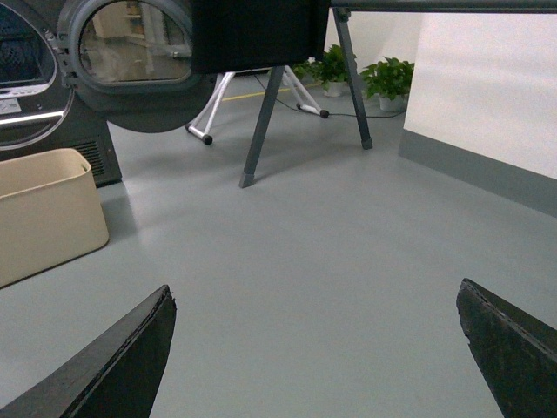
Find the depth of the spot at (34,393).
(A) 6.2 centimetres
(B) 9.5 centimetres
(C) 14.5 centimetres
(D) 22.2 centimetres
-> A
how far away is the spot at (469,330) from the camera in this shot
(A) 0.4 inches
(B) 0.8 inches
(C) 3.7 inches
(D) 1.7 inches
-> C
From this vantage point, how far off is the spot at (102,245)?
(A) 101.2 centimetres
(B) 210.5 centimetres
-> A
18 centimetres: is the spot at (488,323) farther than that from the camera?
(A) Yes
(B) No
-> B
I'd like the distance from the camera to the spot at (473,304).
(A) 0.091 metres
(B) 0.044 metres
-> A
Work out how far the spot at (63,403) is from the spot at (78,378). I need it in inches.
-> 0.2 inches.
